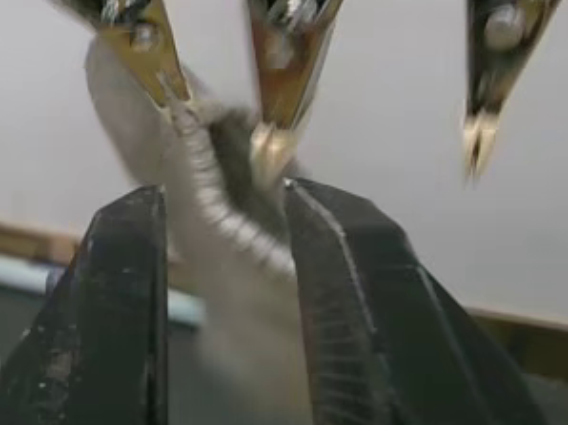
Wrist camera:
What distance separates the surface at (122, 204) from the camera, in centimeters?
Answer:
It's about 9.0 cm away.
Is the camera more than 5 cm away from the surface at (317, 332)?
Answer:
Yes
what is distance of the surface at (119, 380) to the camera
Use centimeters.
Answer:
Looks like 6.5 cm.
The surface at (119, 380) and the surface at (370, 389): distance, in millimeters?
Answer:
Roughly 23 mm in a straight line.
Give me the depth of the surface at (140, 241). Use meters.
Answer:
It's about 0.081 m away.
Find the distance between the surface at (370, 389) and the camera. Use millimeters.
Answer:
The surface at (370, 389) sits about 72 mm away.
